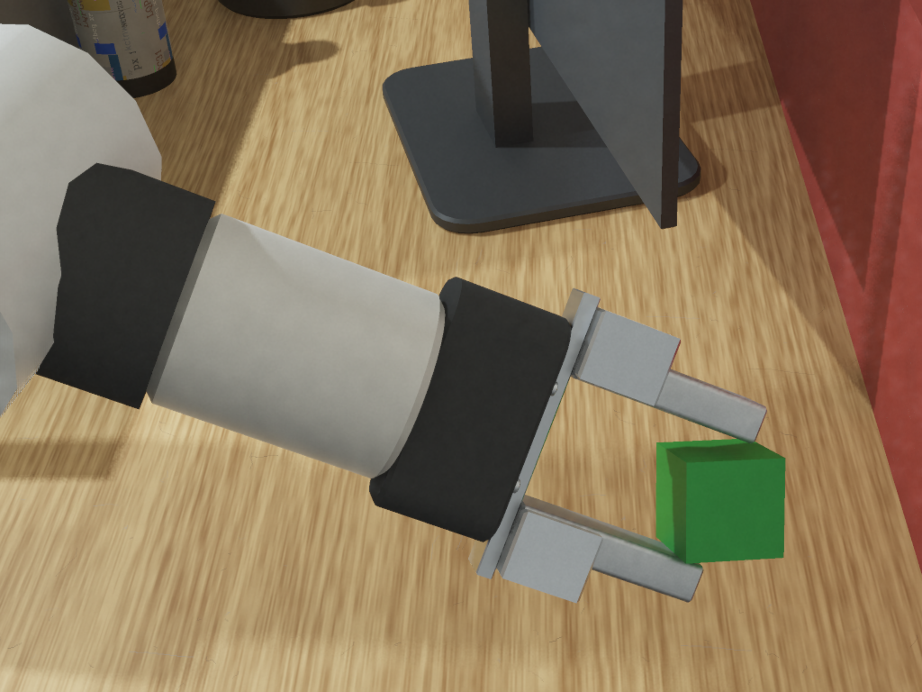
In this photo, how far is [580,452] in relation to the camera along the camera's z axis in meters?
0.665

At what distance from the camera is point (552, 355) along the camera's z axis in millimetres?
446

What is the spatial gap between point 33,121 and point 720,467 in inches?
9.51

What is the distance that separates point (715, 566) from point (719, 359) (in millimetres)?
147

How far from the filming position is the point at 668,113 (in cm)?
62.3

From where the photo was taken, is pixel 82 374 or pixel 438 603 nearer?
pixel 82 374

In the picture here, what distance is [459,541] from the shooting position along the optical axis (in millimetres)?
623

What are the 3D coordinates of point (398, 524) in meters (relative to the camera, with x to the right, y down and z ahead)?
(-0.029, 0.081, 0.634)

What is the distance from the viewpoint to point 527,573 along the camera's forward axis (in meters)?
0.455

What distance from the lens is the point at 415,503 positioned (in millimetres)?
446

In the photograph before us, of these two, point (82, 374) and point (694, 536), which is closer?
point (82, 374)

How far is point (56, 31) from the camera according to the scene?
0.998 metres

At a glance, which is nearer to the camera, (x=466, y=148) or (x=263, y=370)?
(x=263, y=370)

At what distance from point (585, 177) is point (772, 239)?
0.123 m

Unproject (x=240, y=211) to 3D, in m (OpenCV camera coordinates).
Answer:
(-0.137, -0.084, 0.869)

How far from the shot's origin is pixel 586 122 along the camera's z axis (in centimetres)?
91.0

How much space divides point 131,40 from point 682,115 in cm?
39.0
